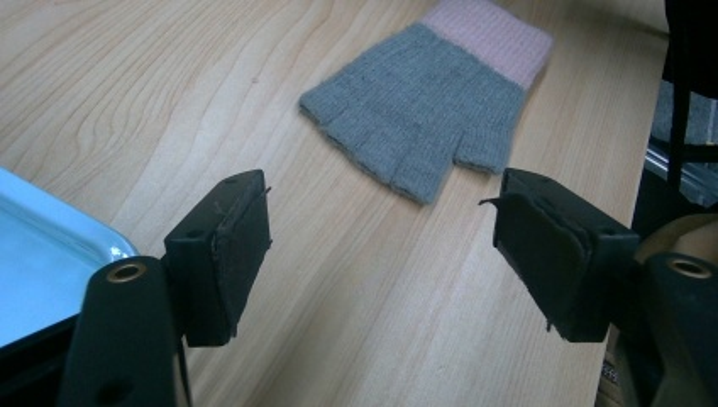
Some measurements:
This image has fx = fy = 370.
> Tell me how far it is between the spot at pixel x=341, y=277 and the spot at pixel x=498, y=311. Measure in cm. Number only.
8.0
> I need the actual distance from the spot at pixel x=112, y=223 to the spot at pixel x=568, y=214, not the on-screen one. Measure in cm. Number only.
18.0
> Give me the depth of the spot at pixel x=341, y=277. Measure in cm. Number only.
17.4
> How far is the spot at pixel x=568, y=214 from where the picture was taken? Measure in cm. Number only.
7.8
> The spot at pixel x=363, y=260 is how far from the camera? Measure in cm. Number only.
17.9
